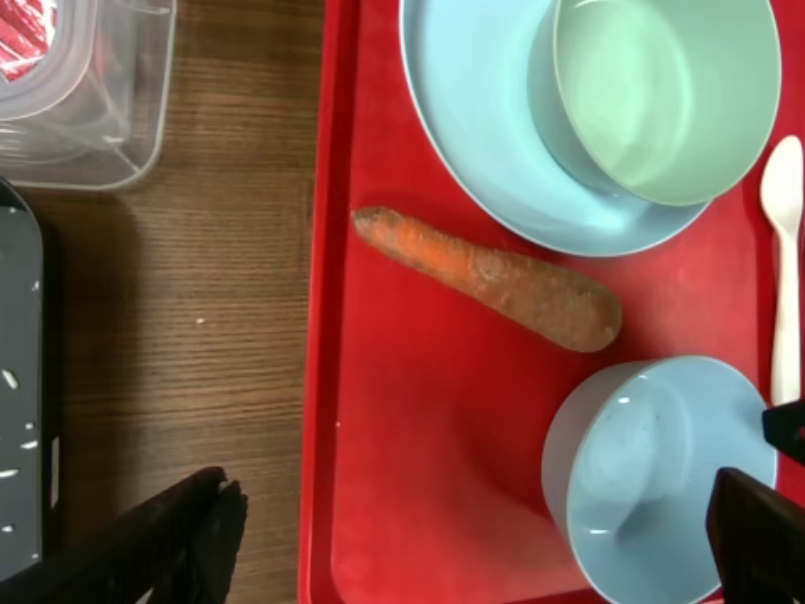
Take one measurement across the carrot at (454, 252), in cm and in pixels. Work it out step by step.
Physical size ≈ 12.4 cm
Endpoints: (364, 207), (618, 333)
Size in pixels = √((618 - 364)² + (333 - 207)²) = 284 px
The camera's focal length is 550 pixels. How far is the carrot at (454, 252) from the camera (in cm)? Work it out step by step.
Distance from the camera = focal length × physical size / size in pixels = 550 × 12.4 / 284 = 24.0 cm
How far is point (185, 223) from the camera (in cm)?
21.3
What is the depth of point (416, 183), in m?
0.242
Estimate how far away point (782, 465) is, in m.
0.336
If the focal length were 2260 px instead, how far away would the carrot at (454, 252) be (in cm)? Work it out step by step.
Distance from the camera = focal length × physical size / size in pixels = 2260 × 12.4 / 284 = 98.7 cm
